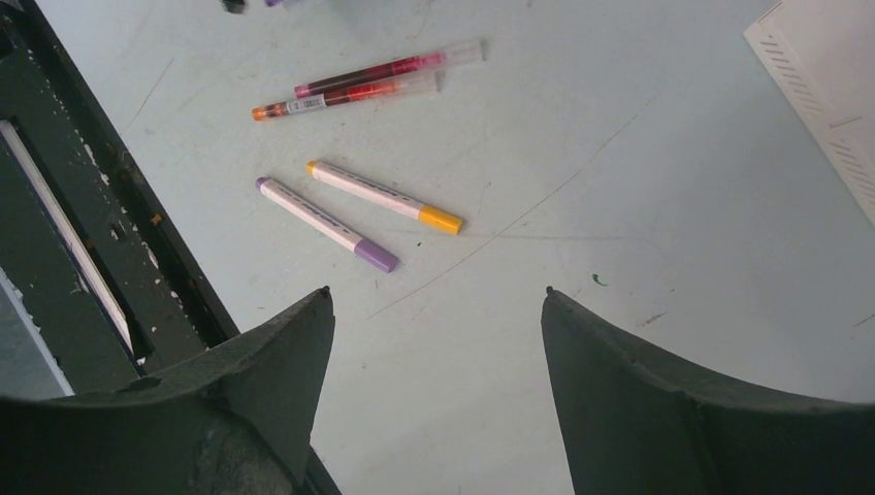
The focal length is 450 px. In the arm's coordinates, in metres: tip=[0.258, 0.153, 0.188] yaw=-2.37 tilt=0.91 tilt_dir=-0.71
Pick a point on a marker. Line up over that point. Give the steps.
Marker: at (368, 252)
Going straight down, the gripper lands at: (466, 272)
Offset right in the picture ≈ -0.071 m
Offset up in the picture ≈ 0.015 m
Picture right, in the arm's axes = (cos(yaw), sin(yaw)) = (cos(-2.37), sin(-2.37)) = (-0.717, -0.697)
Picture up, in the arm's axes = (-sin(yaw), cos(yaw)) = (0.697, -0.717)
Move = offset right * picture right + offset up * picture up = -0.071 * (-0.717, -0.697) + 0.015 * (0.697, -0.717) = (0.061, 0.039) m
Target = tip + move = (0.258, 0.153) + (0.061, 0.039) = (0.319, 0.192) m
Length of the move = sqrt(0.061^2 + 0.039^2) = 0.072 m
Lined up before moving (within 0.02 m)? 0.072 >= 0.02, so no
